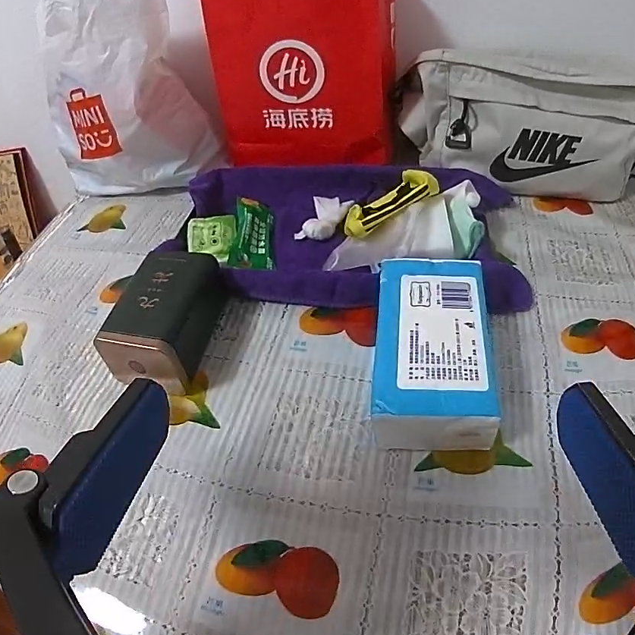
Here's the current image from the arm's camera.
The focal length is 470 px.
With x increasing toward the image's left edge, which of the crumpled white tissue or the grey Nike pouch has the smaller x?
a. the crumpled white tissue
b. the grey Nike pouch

b.

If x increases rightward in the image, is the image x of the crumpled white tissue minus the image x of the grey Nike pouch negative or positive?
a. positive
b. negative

b.

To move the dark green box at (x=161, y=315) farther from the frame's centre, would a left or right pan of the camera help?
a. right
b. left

a.

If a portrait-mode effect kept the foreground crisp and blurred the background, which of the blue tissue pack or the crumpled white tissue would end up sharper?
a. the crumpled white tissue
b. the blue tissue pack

b.

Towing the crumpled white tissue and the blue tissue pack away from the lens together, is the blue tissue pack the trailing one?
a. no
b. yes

b.

